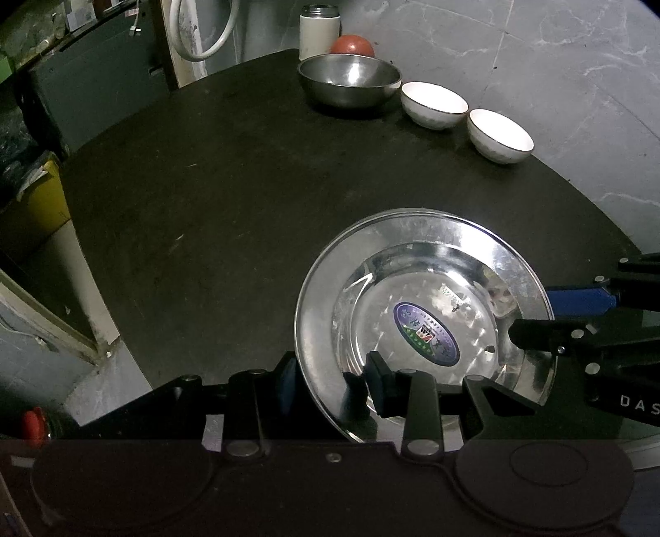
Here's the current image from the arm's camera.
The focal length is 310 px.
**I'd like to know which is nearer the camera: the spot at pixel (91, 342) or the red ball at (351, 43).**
The red ball at (351, 43).

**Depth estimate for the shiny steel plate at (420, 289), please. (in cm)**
About 19.3cm.

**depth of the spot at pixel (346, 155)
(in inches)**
About 11.6in.

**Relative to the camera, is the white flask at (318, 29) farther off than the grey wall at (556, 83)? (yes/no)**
Yes.

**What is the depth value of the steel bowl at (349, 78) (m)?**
About 0.345m.

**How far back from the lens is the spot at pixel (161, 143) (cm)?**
About 30.5cm.

